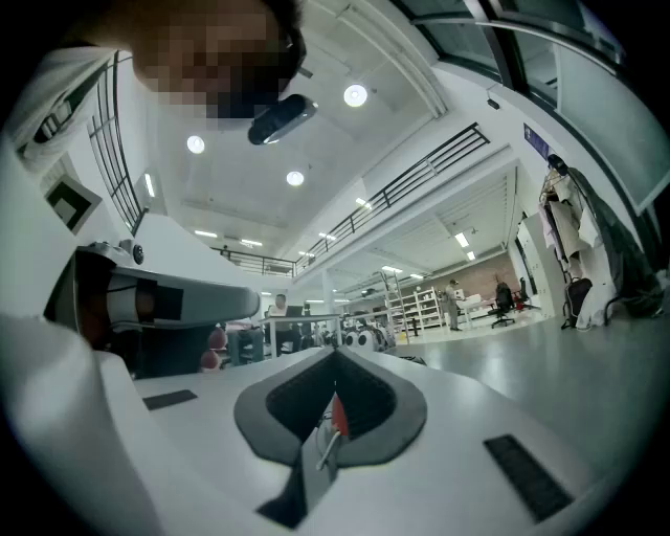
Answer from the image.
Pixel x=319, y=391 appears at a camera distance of 9cm.
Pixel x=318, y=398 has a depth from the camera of 8cm.
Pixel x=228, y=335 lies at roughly 193cm from the camera.
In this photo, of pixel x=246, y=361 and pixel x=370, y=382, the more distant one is pixel x=246, y=361.
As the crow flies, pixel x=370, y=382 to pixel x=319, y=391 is 4cm.
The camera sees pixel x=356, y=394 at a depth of 8cm.
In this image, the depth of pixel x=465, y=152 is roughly 159cm.
